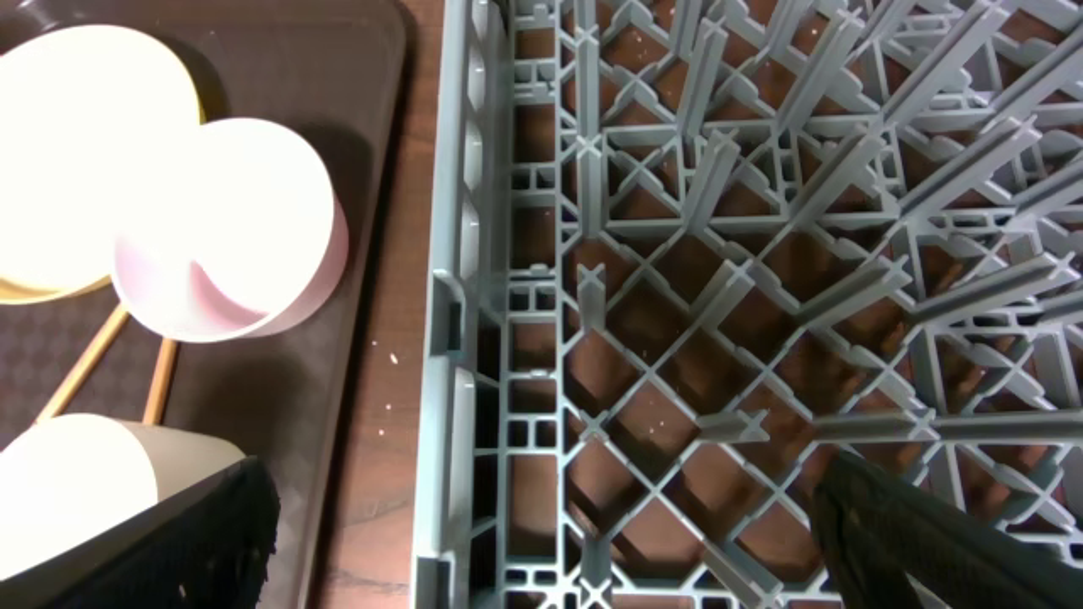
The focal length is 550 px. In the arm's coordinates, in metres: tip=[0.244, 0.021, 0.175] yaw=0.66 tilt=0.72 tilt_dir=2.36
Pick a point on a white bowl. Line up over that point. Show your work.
White bowl: pixel (229, 229)
Spot straight below the gripper: (579, 478)
Offset right in the picture ≈ -0.197 m
Offset up in the picture ≈ 0.134 m
Picture right, in the arm's axes = (cos(yaw), sin(yaw)) = (cos(0.66), sin(0.66)) = (0.790, 0.613)
Picture up, in the arm's axes = (-sin(yaw), cos(yaw)) = (-0.613, 0.790)
Move = offset right × picture right + offset up × picture up = -0.197 × (0.790, 0.613) + 0.134 × (-0.613, 0.790) = (-0.238, -0.015) m
New position = tip + move = (0.244, 0.021) + (-0.238, -0.015) = (0.006, 0.006) m
Length of the move = √((-0.238)² + (-0.015)²) = 0.238 m
Lined up before the move (within 0.02 m)? 0.238 ≥ 0.02, so no
